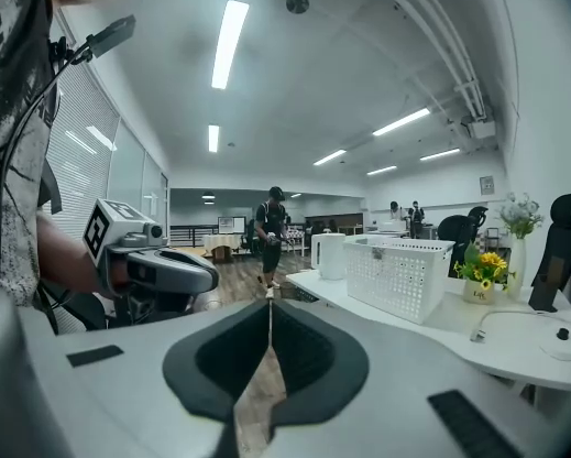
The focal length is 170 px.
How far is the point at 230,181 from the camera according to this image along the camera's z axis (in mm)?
5076

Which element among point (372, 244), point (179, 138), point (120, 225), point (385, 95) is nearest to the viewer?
point (120, 225)

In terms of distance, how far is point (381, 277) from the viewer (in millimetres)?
506

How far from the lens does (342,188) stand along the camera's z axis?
6.46 metres

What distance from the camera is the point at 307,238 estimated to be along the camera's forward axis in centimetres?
541.1

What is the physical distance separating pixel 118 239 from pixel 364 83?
4050 millimetres

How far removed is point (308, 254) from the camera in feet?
17.39

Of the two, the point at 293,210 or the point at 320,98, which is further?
the point at 293,210

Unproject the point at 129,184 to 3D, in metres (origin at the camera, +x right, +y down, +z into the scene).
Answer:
(-2.258, -0.621, 1.772)

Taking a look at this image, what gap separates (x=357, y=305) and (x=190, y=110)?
449.4 centimetres

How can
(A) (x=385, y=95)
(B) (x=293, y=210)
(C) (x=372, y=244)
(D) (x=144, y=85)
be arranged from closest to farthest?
(C) (x=372, y=244) < (D) (x=144, y=85) < (A) (x=385, y=95) < (B) (x=293, y=210)

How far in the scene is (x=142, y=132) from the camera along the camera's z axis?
2.07m

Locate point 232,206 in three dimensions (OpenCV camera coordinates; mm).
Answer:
(-1896, -803, 5745)

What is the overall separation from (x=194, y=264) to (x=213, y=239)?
13.483ft

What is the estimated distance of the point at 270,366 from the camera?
3.569 ft

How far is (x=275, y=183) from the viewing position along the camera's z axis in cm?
563.6

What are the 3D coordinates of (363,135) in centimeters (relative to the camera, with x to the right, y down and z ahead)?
(245.2, -280.7, 447.7)

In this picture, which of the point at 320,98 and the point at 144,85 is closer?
the point at 144,85

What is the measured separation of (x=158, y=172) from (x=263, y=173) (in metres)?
3.27

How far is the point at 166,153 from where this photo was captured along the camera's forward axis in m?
3.99

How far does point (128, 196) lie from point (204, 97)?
250.9 cm

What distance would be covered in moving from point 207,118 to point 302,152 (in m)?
3.52

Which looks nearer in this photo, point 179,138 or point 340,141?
point 179,138
